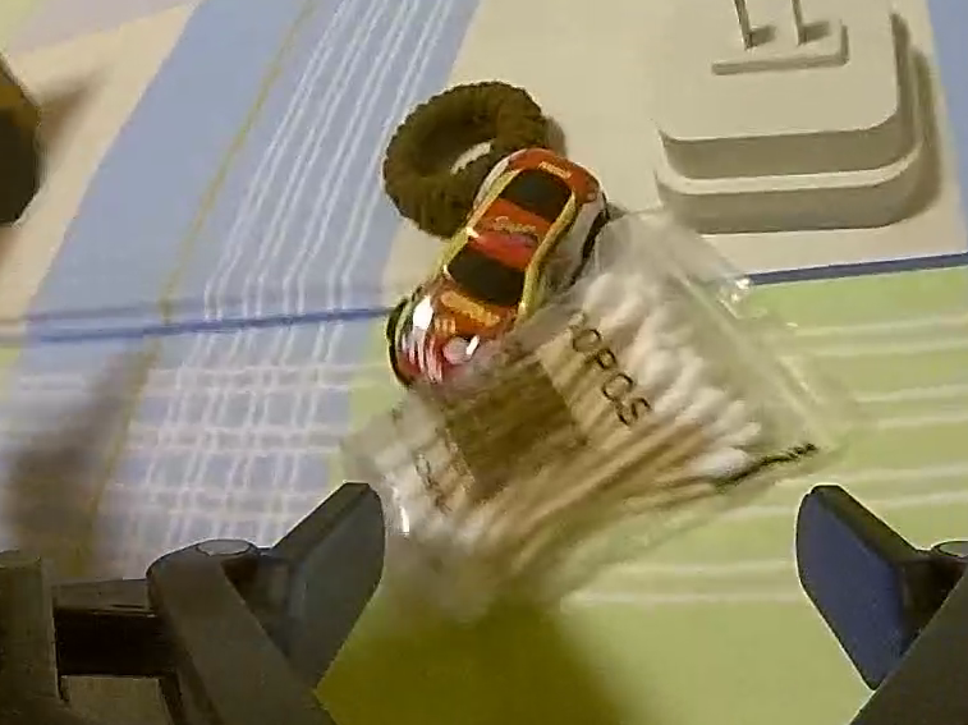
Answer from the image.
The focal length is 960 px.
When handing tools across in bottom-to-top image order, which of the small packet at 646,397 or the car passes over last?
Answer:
the car
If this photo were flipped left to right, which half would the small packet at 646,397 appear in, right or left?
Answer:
left
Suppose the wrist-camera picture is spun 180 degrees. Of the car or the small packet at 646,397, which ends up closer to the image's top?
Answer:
the small packet
